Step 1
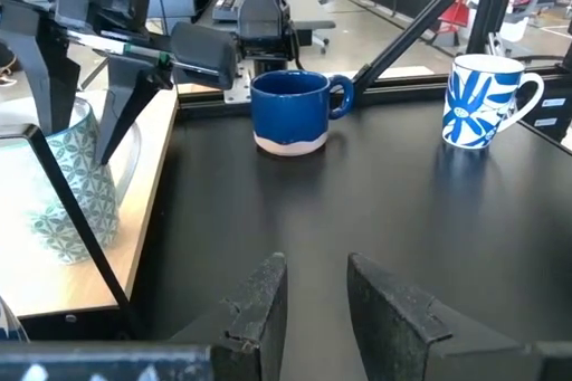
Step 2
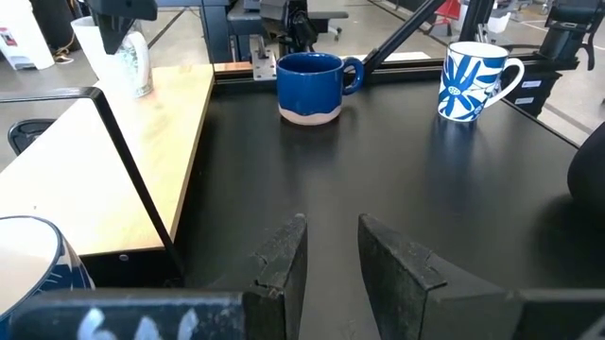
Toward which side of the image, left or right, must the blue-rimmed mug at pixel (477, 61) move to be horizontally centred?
Left.
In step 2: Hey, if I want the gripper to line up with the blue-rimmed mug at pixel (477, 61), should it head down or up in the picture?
Up.
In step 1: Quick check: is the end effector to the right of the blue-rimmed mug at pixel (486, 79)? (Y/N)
N.
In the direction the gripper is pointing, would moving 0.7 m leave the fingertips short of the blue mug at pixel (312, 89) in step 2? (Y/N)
N.
